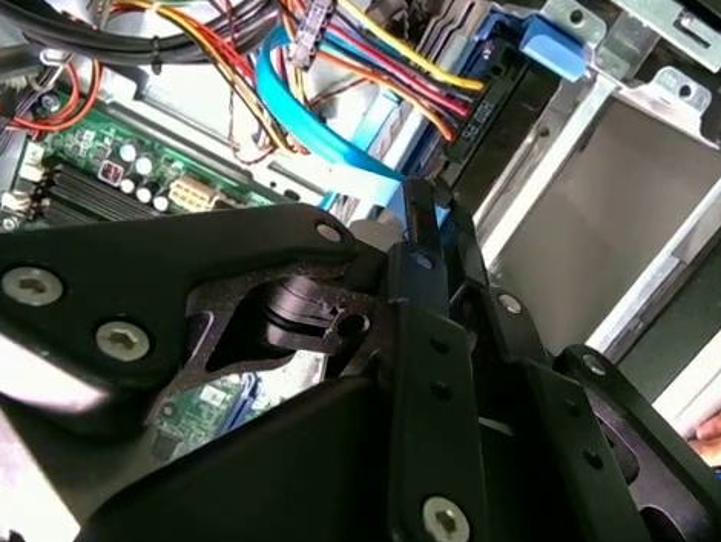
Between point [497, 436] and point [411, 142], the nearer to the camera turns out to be point [497, 436].
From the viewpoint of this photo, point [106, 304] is 0.07m away.
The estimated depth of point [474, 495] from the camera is 0.07m.
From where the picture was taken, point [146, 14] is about 0.27m away.
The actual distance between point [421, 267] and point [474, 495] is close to 0.05m.
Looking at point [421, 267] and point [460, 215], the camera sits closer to point [421, 267].
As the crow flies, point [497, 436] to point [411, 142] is 0.10m.
